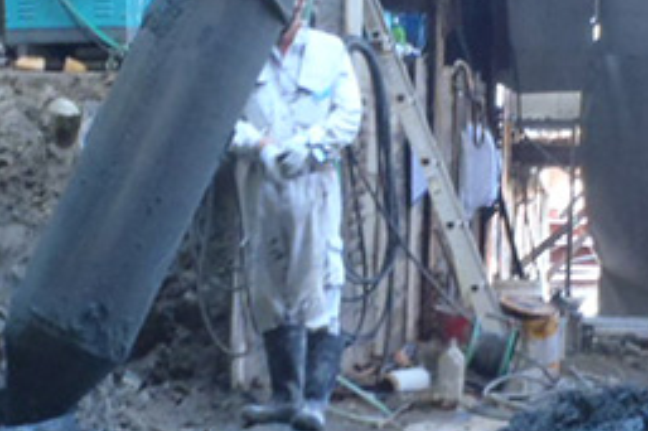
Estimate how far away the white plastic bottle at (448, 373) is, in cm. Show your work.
Opposite edges: (455, 339), (444, 407)
Actual size ≈ 30.4 cm
Apparent size = √((455 − 444)² + (407 − 339)²) = 69 px
Focal length ≈ 1700 px
Depth = focal length × actual size / apparent size = 1700 × 30.4 / 69 = 749.0 cm
